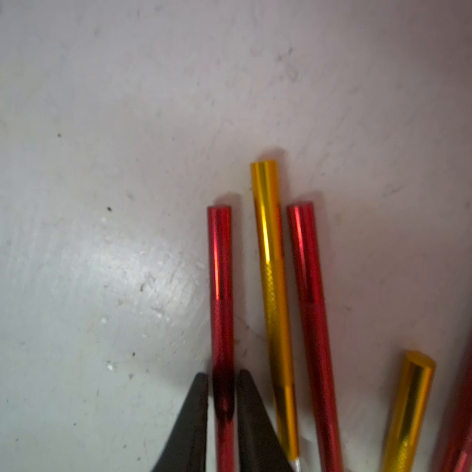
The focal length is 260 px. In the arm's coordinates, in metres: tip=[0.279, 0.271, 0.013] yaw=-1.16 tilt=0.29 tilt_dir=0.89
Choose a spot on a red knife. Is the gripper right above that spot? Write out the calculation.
Red knife: at (220, 286)
Where the gripper would land: (227, 378)
Offset right in the image ≈ -0.001 m
Offset up in the image ≈ 0.037 m
Image right, in the arm's axes = (cos(yaw), sin(yaw)) = (cos(-1.16), sin(-1.16)) = (0.399, -0.917)
Image up, in the arm's axes = (-sin(yaw), cos(yaw)) = (0.917, 0.399)
Move = offset right × image right + offset up × image up = -0.001 × (0.399, -0.917) + 0.037 × (0.917, 0.399) = (0.034, 0.016) m
Target = tip + move = (0.279, 0.271) + (0.034, 0.016) = (0.313, 0.287) m
Distance to move = √(0.034² + 0.016²) = 0.038 m
Lined up (within 0.02 m)? 0.038 ≥ 0.02, so no
